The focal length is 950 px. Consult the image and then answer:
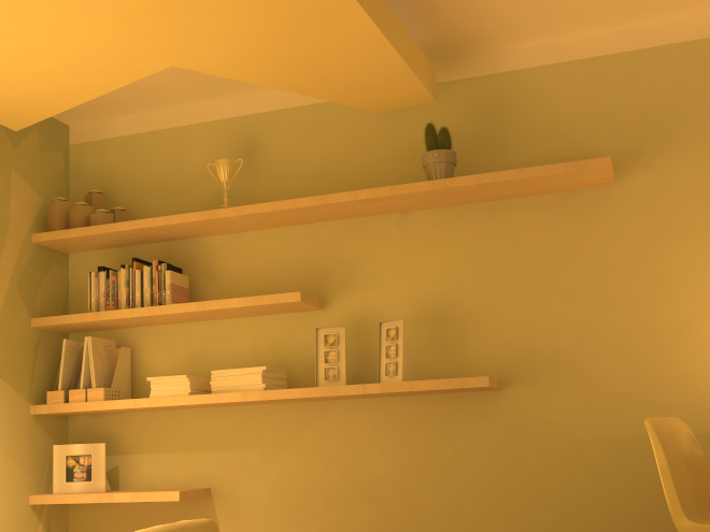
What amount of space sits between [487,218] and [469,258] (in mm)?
186

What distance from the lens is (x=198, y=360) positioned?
4380 millimetres

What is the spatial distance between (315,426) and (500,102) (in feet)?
5.30

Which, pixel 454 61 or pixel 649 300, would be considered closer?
pixel 649 300

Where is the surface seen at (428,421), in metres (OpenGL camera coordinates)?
(0.31, -0.66, -4.01)

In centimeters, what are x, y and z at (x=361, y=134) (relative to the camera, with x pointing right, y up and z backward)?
(3, 59, -432)

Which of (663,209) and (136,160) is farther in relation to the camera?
(136,160)

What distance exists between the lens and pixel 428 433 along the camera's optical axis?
4.00 m

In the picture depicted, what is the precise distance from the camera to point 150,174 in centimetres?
462

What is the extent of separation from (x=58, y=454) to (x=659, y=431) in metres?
2.59

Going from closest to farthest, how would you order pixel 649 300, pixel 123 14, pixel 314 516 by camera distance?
pixel 123 14, pixel 649 300, pixel 314 516

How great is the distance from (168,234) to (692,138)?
2.30 metres

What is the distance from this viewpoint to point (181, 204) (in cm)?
454

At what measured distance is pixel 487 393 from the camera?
396 cm

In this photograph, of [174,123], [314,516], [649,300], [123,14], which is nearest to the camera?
[123,14]

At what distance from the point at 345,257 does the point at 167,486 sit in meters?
1.33

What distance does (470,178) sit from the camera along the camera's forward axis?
382 cm

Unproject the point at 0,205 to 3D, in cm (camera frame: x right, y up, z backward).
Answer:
(-159, 27, -422)

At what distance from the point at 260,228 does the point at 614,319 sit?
160cm

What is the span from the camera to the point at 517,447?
388 centimetres

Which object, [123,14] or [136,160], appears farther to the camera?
[136,160]

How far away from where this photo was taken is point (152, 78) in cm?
428

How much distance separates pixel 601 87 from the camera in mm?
4033
